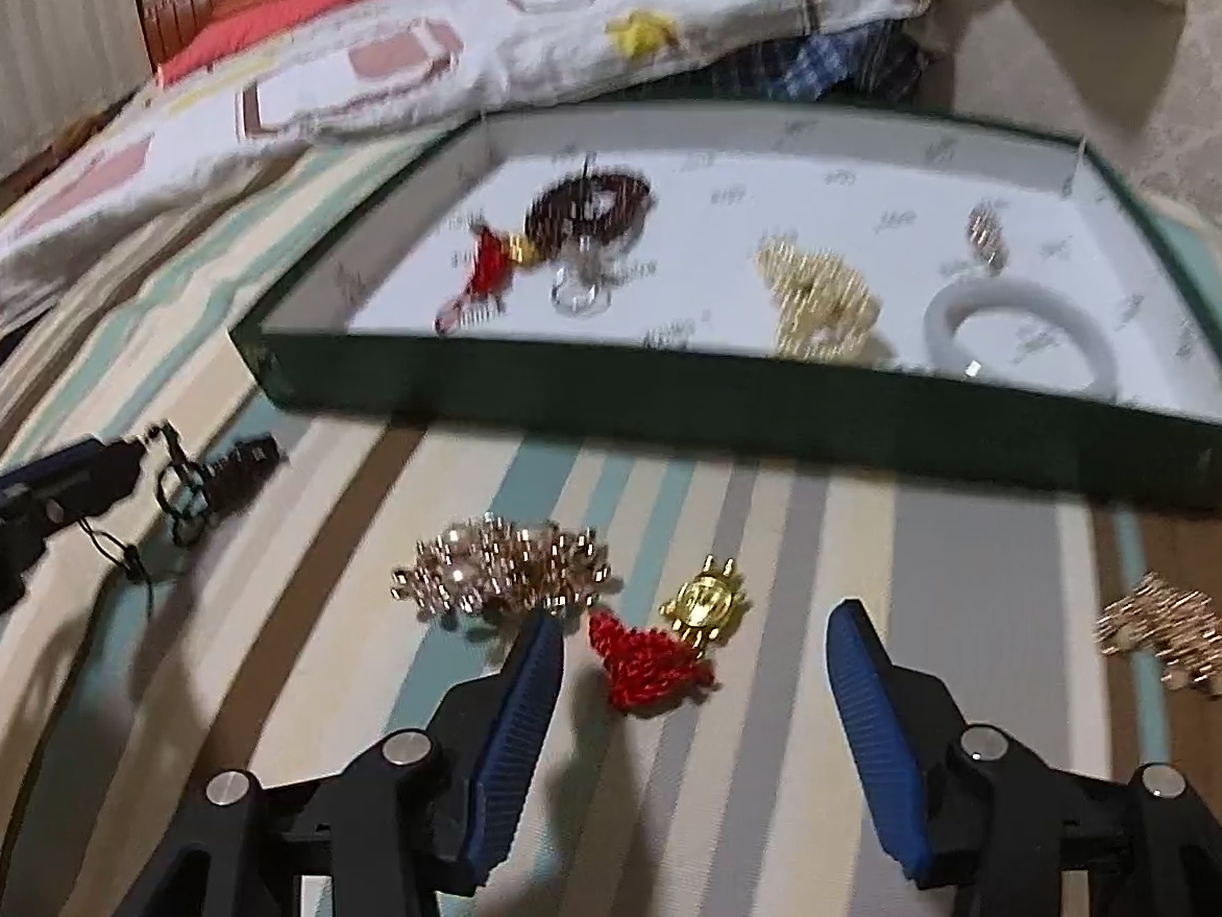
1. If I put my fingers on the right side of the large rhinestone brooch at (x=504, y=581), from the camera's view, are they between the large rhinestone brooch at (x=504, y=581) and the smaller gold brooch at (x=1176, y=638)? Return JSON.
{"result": "yes"}
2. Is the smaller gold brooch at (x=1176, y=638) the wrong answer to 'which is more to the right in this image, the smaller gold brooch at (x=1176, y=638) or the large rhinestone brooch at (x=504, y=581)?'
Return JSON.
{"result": "no"}
